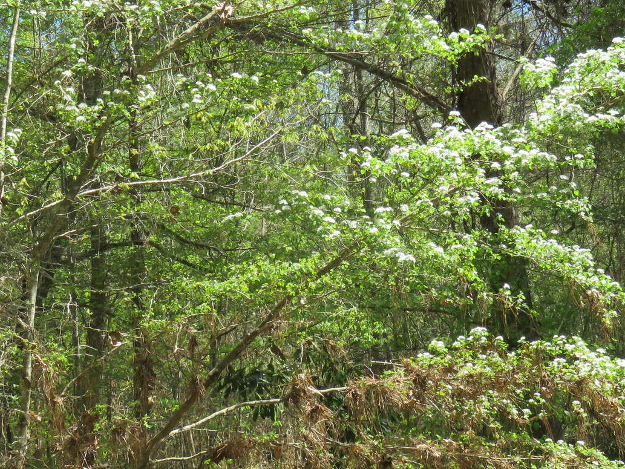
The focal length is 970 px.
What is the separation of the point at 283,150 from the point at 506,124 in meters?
7.81

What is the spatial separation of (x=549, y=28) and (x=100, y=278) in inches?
229

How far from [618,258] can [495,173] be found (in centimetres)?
397

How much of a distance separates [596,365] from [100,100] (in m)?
3.79

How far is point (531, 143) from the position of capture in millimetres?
6721

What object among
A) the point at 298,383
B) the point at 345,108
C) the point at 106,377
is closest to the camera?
the point at 298,383

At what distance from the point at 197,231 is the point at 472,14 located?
12.5 ft

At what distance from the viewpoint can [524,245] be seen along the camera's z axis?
21.5 feet

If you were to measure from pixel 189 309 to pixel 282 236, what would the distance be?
2061mm

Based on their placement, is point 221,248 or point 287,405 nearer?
point 287,405

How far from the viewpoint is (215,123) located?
26.7ft

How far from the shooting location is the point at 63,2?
6492mm

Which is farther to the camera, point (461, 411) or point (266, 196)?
point (266, 196)

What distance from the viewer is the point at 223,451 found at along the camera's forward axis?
21.2ft

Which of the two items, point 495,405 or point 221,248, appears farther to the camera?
point 221,248

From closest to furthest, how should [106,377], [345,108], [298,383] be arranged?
1. [298,383]
2. [106,377]
3. [345,108]

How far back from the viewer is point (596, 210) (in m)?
10.2

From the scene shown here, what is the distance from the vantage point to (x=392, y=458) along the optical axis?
6.57 m

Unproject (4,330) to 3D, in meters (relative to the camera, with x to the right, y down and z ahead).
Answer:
(-2.04, 0.63, 6.57)

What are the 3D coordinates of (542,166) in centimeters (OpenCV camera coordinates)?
(162, -48, 672)

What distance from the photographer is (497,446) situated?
260 inches

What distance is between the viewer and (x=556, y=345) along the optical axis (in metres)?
6.73

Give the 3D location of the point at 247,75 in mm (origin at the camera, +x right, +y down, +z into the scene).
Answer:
(-524, -1281, 7732)
